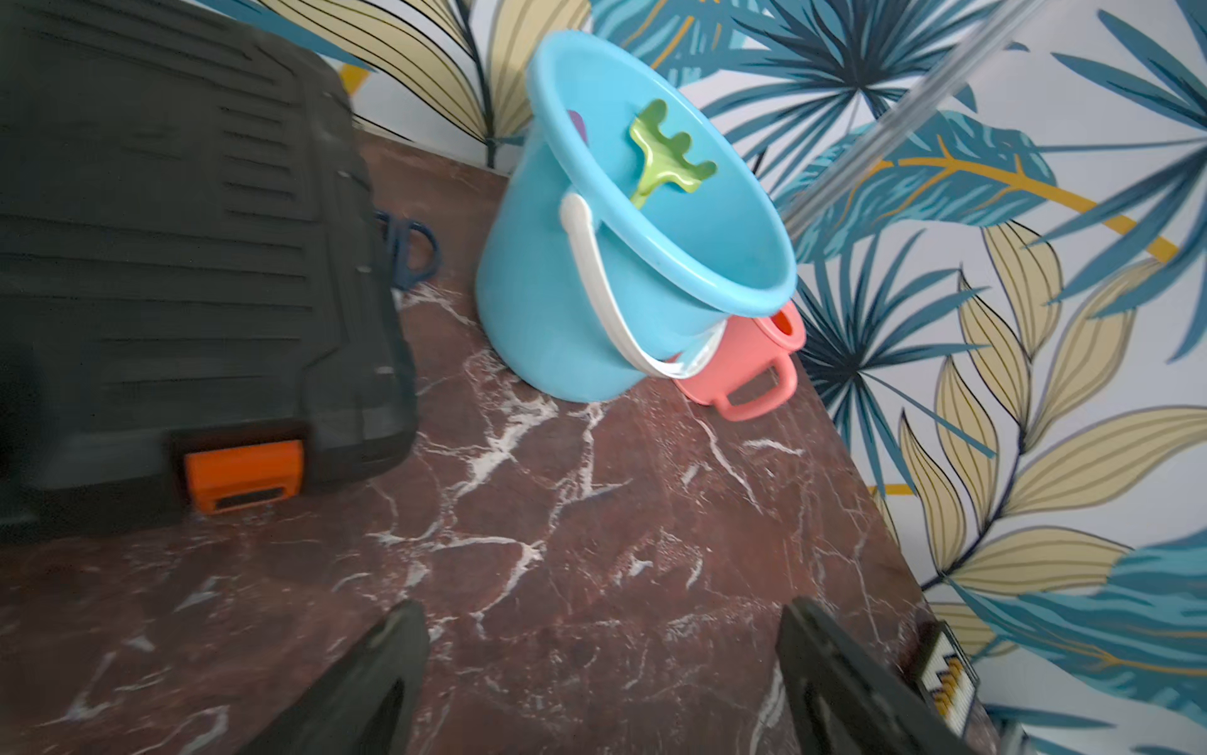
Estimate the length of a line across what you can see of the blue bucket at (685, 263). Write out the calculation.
Actual span ≈ 24.0 cm
Edges: (479, 312), (717, 131)
Span in the image = √((717 − 479)² + (312 − 131)²) = 299 px
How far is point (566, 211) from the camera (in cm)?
20.3
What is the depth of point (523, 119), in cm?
46.3
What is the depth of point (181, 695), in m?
0.176
